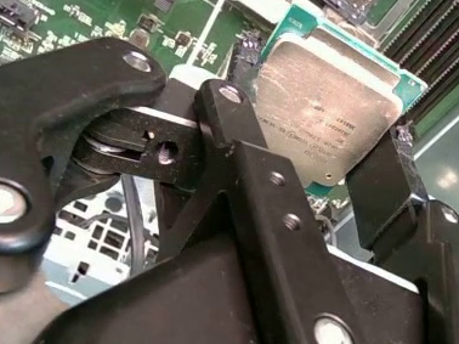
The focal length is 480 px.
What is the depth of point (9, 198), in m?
0.064
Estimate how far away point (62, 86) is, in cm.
8.6
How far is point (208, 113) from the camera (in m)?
0.109
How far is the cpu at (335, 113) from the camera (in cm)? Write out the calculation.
Real span ≈ 4.4 cm
Endpoints: (261, 64), (376, 141)
Span in the image = sqrt((376 - 261)^2 + (141 - 64)^2) = 138 px
Distance = focal length * real span / span in the image = 480 * 4.4 / 138 = 15.3 cm
